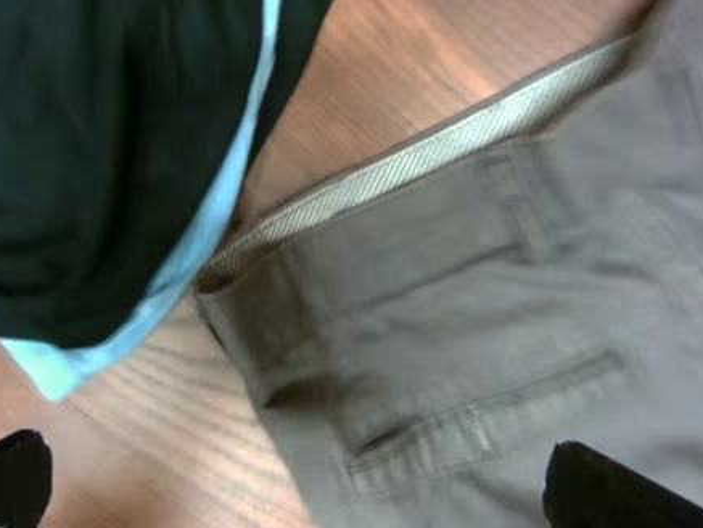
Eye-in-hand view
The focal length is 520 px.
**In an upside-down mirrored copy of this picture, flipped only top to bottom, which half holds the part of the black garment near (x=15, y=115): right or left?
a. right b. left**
b.

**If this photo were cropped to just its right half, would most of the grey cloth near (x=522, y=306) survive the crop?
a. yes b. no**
a.

